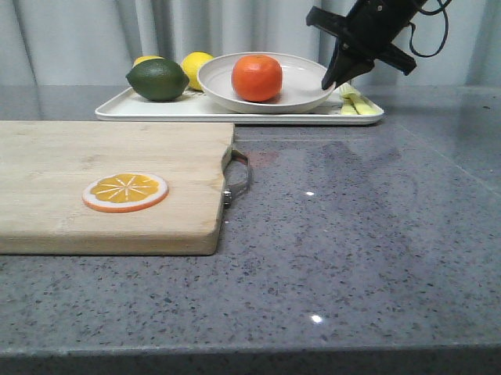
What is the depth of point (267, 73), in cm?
49.8
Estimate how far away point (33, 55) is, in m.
0.741
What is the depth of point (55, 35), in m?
0.734
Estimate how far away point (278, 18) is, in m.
0.740
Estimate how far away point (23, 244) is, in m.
0.228
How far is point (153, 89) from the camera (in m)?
0.576
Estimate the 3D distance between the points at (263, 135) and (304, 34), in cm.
32.8
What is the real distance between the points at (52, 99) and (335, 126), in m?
0.585
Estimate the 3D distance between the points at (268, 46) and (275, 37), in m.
0.027
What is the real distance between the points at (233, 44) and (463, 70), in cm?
45.5
